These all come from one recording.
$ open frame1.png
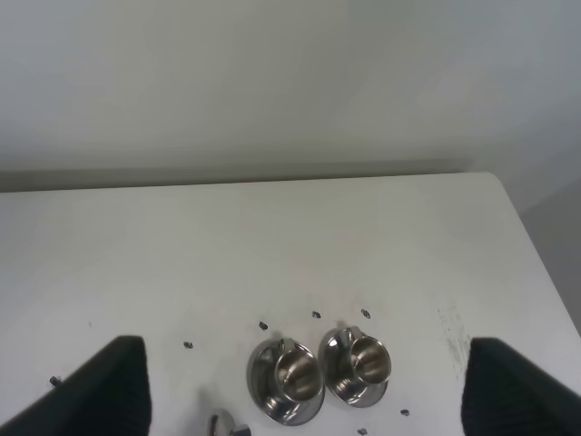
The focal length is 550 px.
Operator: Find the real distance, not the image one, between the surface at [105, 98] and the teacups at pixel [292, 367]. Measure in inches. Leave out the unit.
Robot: 13.9
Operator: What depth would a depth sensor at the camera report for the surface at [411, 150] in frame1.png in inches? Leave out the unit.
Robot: 36.5
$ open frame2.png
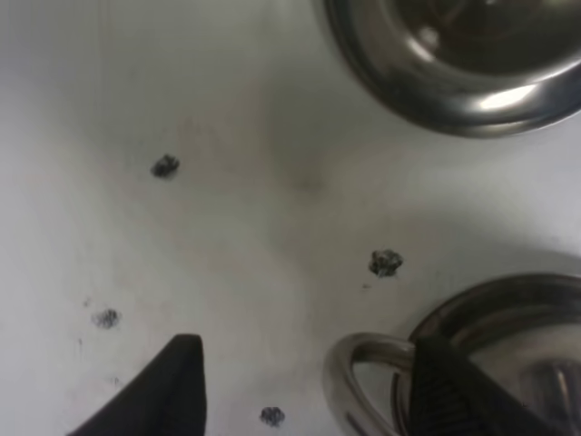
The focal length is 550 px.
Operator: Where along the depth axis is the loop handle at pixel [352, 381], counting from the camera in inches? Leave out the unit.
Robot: 7.9
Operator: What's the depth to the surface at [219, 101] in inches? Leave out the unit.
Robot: 7.1
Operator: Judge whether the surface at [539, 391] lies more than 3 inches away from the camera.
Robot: Yes
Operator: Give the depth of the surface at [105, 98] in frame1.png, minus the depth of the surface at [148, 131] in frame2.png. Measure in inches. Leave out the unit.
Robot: 15.9
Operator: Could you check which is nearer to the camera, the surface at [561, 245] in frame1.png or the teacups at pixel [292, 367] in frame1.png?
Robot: teacups at pixel [292, 367] in frame1.png
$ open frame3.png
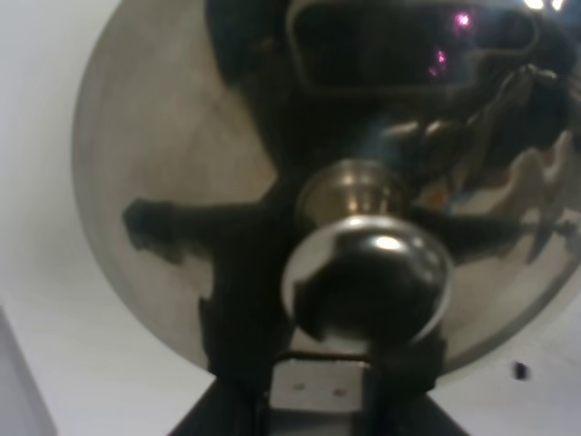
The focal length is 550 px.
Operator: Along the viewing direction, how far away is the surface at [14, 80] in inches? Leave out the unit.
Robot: 11.7
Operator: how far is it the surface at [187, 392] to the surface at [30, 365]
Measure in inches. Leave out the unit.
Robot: 4.3
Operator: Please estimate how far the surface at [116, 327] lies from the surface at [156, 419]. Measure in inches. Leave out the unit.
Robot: 2.4
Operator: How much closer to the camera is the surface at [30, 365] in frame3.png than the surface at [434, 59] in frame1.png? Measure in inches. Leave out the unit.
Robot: 14.0
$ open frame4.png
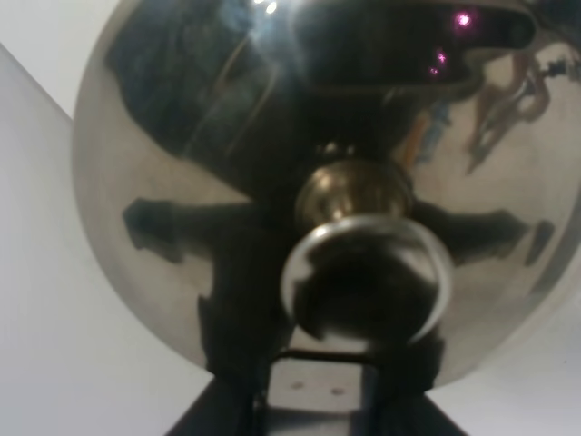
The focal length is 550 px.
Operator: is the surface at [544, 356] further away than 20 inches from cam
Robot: No
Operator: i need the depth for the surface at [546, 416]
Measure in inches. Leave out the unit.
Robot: 9.5
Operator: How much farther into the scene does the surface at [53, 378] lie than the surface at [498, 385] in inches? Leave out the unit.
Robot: 2.0
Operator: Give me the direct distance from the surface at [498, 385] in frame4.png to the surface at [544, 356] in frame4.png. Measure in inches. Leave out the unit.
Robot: 1.2
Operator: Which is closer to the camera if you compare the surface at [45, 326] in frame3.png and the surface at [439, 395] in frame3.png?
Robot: surface at [439, 395] in frame3.png
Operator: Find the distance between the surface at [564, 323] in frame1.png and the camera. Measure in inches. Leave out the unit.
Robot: 35.9
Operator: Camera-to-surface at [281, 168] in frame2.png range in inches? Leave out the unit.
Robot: 7.2
